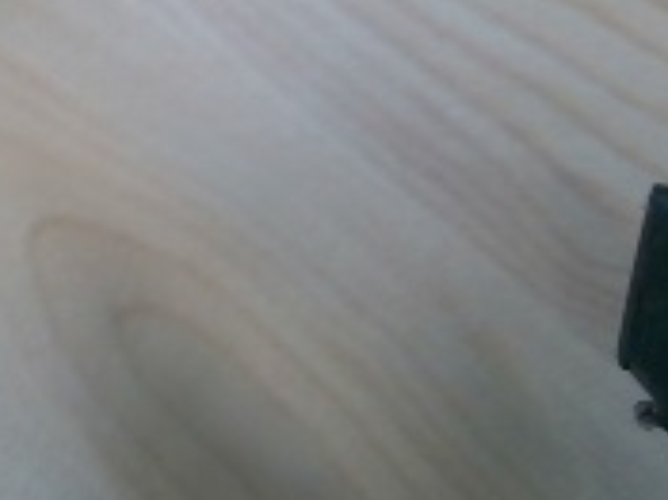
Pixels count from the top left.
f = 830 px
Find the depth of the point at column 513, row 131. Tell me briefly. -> Somewhere near 14.2 centimeters.
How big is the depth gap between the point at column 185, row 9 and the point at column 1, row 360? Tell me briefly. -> Approximately 2.3 centimeters.
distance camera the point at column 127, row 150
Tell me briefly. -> It's about 14.0 centimeters away.
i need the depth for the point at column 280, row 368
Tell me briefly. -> Looks like 12.7 centimeters.
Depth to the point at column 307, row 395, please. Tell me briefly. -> The depth is 12.6 centimeters.
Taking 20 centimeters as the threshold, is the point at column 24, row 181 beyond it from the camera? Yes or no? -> No
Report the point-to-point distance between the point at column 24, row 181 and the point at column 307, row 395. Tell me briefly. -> Estimated: 6.0 centimeters.
